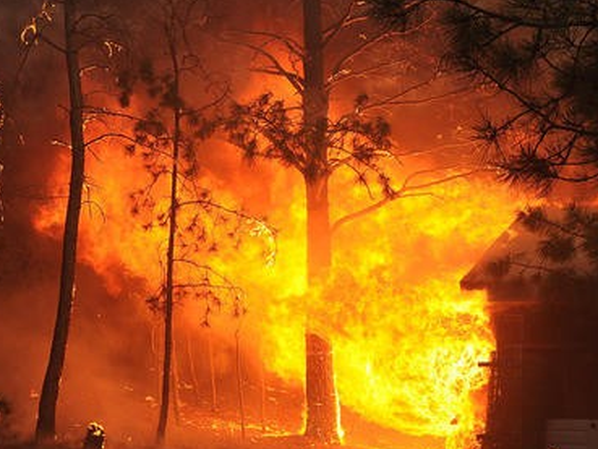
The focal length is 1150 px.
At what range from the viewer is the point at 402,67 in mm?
27684

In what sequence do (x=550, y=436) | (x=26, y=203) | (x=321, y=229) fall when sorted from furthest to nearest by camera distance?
(x=26, y=203) → (x=321, y=229) → (x=550, y=436)

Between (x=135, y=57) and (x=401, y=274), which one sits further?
(x=401, y=274)

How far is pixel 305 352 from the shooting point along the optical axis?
24.3 meters

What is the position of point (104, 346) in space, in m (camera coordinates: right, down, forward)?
(-5.00, 3.12, 29.53)

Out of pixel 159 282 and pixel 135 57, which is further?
pixel 159 282

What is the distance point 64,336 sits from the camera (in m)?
18.9

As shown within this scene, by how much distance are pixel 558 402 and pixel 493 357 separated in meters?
1.31

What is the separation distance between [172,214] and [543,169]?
456 inches

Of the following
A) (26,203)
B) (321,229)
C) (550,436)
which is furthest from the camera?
(26,203)

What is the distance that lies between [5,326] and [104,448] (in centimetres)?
1160

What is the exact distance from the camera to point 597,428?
60.2ft

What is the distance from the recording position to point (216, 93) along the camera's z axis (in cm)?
2947

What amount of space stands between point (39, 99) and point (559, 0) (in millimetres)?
21258

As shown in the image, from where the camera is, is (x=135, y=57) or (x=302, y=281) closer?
(x=135, y=57)

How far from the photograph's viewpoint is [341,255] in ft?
81.8

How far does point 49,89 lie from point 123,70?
8.49 meters

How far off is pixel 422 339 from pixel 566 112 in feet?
46.0

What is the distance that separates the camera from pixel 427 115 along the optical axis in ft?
98.7

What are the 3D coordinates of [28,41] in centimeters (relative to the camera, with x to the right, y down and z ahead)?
(-461, -312, 1913)

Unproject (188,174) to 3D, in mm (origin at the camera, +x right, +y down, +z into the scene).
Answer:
(-1860, -848, 19324)

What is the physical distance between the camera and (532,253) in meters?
18.5

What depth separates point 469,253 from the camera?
96.0ft
